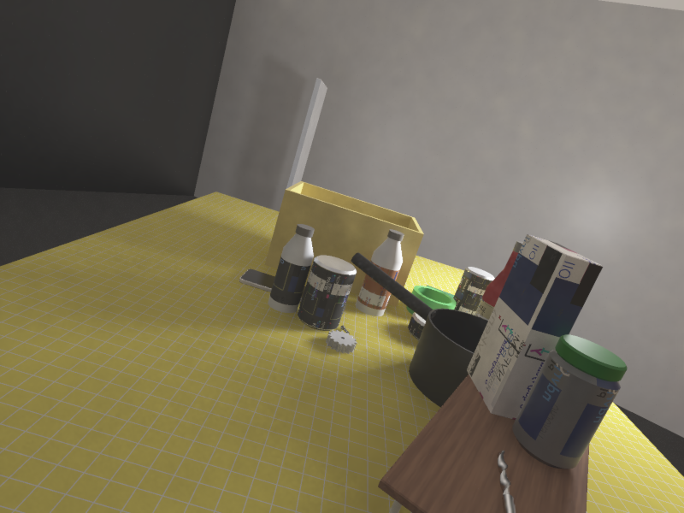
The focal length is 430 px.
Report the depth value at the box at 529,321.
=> Roughly 43.0cm.
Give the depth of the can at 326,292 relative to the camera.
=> Roughly 68.7cm.
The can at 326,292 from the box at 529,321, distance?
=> Roughly 33.4cm.
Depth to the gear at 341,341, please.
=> Roughly 66.4cm.
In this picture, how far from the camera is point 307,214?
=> Roughly 88.9cm.
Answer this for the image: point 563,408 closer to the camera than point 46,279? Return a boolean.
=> True
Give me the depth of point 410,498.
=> Roughly 30.7cm.
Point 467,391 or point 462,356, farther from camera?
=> Point 462,356.
